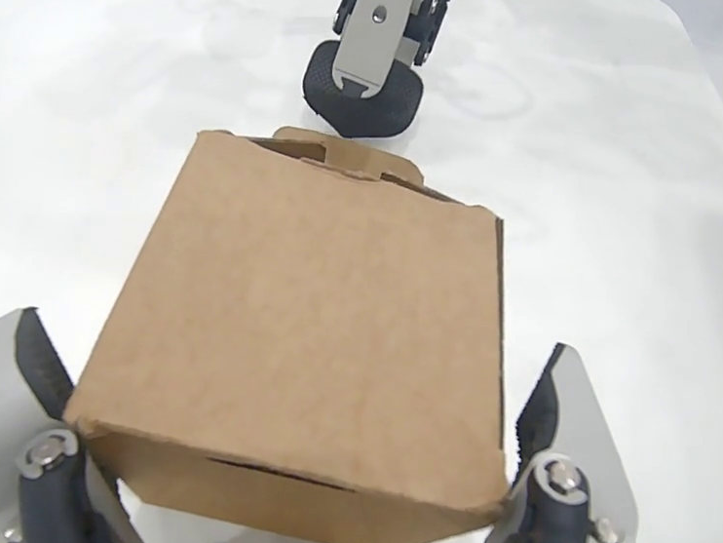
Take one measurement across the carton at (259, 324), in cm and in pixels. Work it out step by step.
Physical span ~ 7.8 cm
Edge pixels: (120, 292), (503, 381)
Span in pixels = sqrt((503 - 120)**2 + (381 - 292)**2) = 393 px
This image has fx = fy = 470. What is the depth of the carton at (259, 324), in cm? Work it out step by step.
Depth = focal length * physical span / span in pixels = 470 * 7.8 / 393 = 9.3 cm
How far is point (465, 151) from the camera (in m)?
0.264
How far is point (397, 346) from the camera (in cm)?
9.3
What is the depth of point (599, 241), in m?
0.248
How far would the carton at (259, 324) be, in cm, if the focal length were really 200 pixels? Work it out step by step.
Depth = focal length * physical span / span in pixels = 200 * 7.8 / 393 = 4.0 cm
